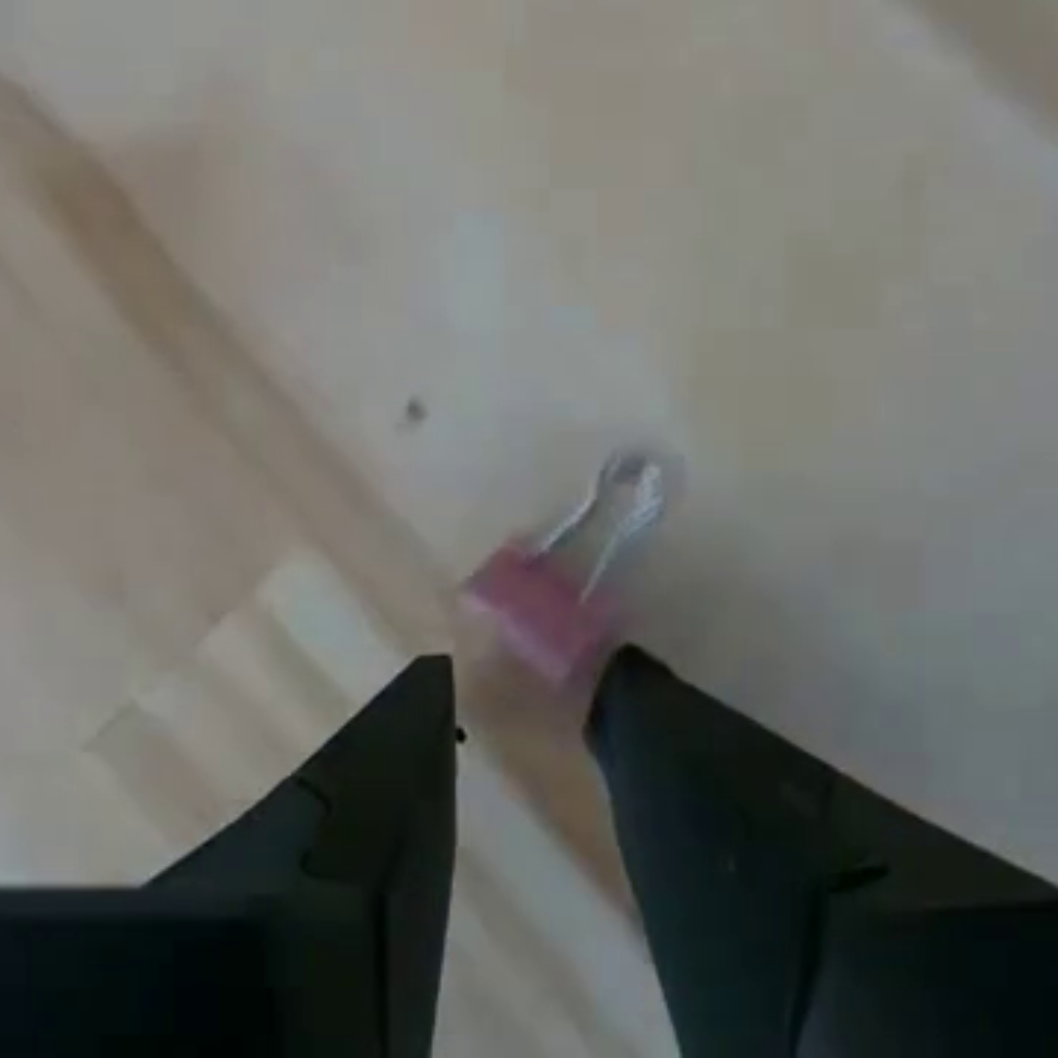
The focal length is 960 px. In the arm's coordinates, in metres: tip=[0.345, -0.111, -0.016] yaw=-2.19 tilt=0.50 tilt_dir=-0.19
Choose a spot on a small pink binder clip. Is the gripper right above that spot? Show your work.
Small pink binder clip: at (533, 612)
Spot straight below the gripper: (550, 703)
Gap right in the picture ≈ -0.001 m
Gap up in the picture ≈ 0.009 m
Picture right, in the arm's axes = (cos(yaw), sin(yaw)) = (cos(-2.19), sin(-2.19)) = (-0.580, -0.814)
Picture up, in the arm's axes = (-sin(yaw), cos(yaw)) = (0.814, -0.580)
Move = gap right × picture right + gap up × picture up = -0.001 × (-0.580, -0.814) + 0.009 × (0.814, -0.580) = (0.008, -0.004) m
New position = tip + move = (0.345, -0.111) + (0.008, -0.004) = (0.353, -0.115) m
Length of the move = √(0.008² + (-0.004)²) = 0.009 m
Lined up (within 0.02 m)? 0.009 < 0.02, so yes
